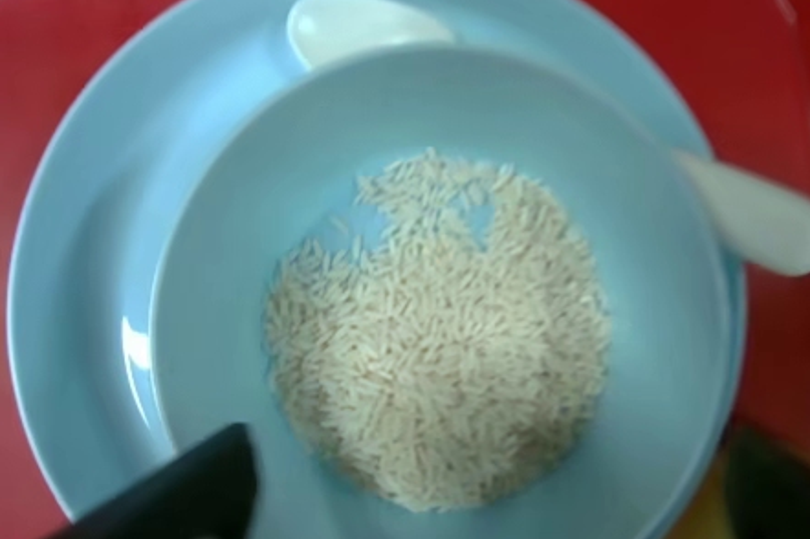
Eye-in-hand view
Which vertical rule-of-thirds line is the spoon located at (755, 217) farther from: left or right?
left
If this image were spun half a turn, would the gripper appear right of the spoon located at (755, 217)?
yes
